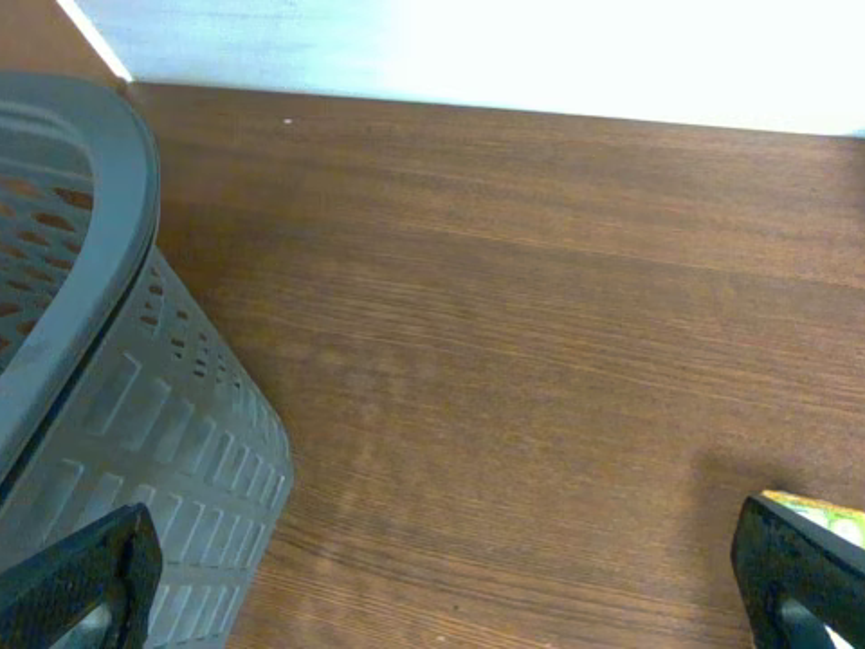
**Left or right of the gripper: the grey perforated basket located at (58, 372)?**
left

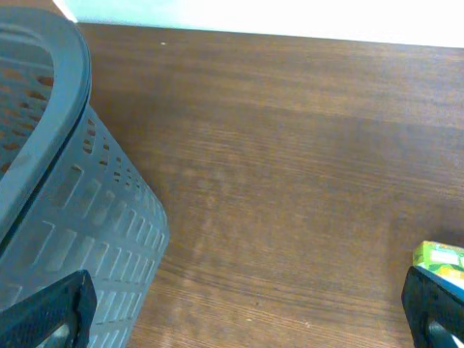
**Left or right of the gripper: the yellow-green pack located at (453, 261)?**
right

